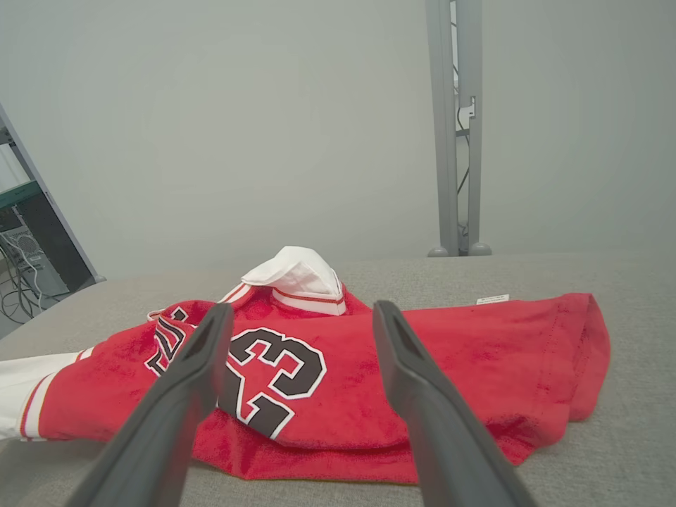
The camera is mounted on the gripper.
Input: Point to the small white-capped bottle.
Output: Can't see any small white-capped bottle.
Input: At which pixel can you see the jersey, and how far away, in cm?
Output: (481, 359), 23.7 cm
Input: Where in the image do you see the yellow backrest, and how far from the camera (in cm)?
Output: Not in frame.
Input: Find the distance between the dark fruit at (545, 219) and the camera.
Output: Dark fruit not visible.
